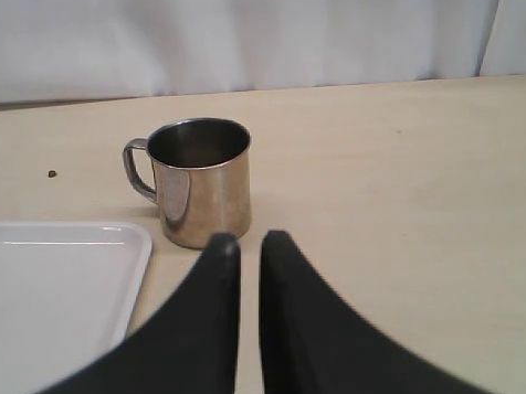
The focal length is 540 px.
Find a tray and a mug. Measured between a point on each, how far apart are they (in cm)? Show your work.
Tray: at (37, 297), depth ≈ 39.6 cm
Mug: at (199, 156), depth ≈ 46.7 cm
Difference across the image ≈ 15.2 cm
Depth difference = 46.7 − 39.6 = 7.1 cm
Total distance = √(difference across the image² + depth difference²) = √(15.2² + 7.1²) = 16.8 cm
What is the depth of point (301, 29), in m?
0.660
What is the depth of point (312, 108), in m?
0.653
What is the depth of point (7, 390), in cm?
32.9
